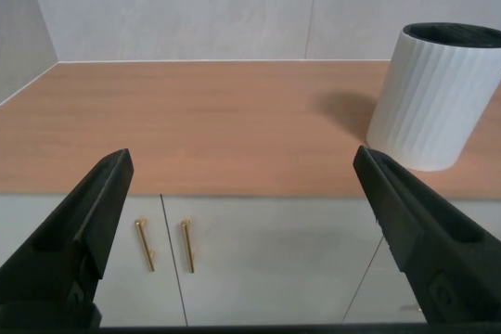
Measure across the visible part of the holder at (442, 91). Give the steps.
True size: about 14.8 cm
Endpoints: (390, 62), (481, 113)
Apparent size = sqrt((481 - 390)^2 + (113 - 62)^2) = 104 px
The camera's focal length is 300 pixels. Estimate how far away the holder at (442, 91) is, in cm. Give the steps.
Distance = focal length * true size / apparent size = 300 * 14.8 / 104 = 42.7 cm
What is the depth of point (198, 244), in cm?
57.3
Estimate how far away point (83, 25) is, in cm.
90.0
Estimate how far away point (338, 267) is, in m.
0.633
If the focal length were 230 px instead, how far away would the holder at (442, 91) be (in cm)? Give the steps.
Distance = focal length * true size / apparent size = 230 * 14.8 / 104 = 32.7 cm
